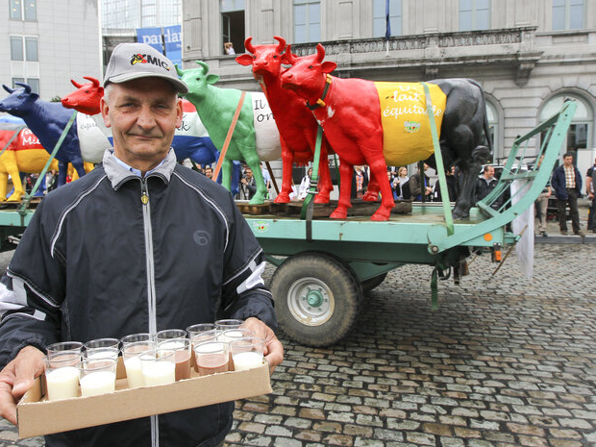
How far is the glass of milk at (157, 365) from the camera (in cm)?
131.0
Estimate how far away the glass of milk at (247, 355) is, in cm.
143.7
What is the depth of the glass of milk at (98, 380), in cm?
128.4
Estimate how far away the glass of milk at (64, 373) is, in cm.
126.7
